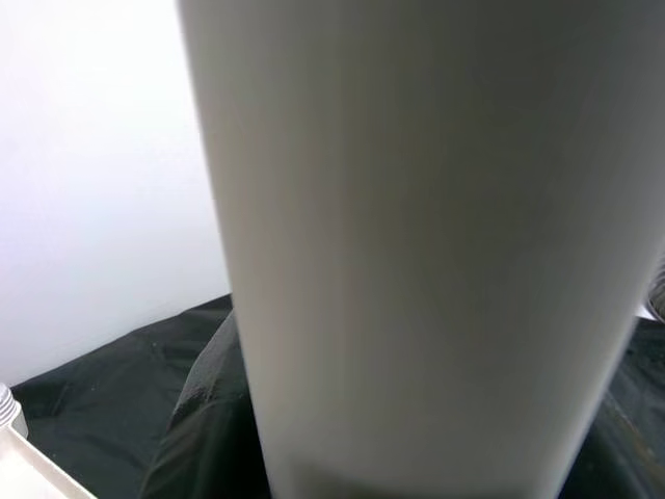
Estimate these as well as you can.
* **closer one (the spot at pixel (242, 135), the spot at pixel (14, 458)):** spot at pixel (242, 135)
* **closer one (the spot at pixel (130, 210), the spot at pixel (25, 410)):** spot at pixel (25, 410)
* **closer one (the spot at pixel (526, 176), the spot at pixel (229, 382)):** spot at pixel (526, 176)
